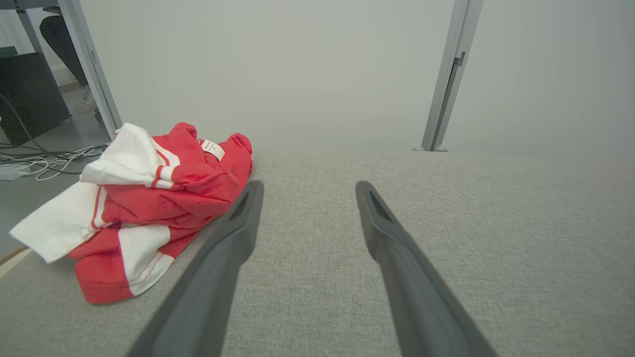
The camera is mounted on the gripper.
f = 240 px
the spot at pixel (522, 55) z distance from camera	58.3 cm
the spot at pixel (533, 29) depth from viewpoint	55.1 cm
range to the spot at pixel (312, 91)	68.5 cm
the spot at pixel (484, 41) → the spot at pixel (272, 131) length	61.2 cm
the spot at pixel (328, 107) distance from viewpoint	70.2 cm
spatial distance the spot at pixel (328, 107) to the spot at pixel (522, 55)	50.5 cm
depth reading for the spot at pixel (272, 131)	76.2 cm
